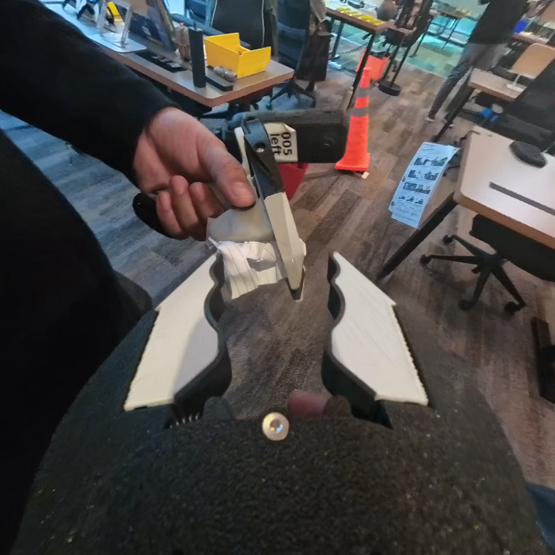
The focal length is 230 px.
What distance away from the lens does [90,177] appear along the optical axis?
1583 millimetres

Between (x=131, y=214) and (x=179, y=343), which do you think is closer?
(x=179, y=343)

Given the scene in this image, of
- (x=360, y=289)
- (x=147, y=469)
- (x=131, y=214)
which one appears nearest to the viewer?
(x=147, y=469)

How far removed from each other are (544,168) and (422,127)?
2.82 metres

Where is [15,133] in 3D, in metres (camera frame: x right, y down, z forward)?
(-1.904, -1.048, 1.694)

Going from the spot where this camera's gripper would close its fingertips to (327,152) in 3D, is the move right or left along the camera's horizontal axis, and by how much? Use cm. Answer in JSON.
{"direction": "right", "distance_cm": 4.9}

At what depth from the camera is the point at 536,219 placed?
29.79 inches

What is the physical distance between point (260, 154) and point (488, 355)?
1801 millimetres

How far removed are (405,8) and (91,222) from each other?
15.757 feet

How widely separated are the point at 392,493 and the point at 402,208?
1.69 m

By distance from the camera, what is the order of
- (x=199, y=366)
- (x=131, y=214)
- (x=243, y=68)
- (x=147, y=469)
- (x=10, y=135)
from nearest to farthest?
(x=147, y=469) < (x=199, y=366) < (x=243, y=68) < (x=131, y=214) < (x=10, y=135)

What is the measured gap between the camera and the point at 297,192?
189.0 centimetres

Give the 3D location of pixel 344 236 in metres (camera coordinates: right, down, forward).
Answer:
(0.496, -0.301, 1.711)

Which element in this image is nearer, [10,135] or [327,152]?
[327,152]

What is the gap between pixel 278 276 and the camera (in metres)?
0.17

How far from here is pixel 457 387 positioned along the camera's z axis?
0.06m

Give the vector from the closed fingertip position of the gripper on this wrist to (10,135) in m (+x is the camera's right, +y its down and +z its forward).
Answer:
(-1.918, -1.006, 1.522)

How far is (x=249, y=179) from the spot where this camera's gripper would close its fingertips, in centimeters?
7.0

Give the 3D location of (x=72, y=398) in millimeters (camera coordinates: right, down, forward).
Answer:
(-186, 110, 211)

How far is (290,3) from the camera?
6.626 ft

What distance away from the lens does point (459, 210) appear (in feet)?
7.11

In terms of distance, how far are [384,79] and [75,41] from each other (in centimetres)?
536.9

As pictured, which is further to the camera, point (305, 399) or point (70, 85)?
point (305, 399)

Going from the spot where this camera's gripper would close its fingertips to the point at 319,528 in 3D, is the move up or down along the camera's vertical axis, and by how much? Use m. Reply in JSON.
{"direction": "down", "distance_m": 0.056}

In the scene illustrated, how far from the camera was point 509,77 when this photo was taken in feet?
8.06

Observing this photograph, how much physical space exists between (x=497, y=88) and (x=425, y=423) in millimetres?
3481

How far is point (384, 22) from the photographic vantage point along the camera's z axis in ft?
7.86
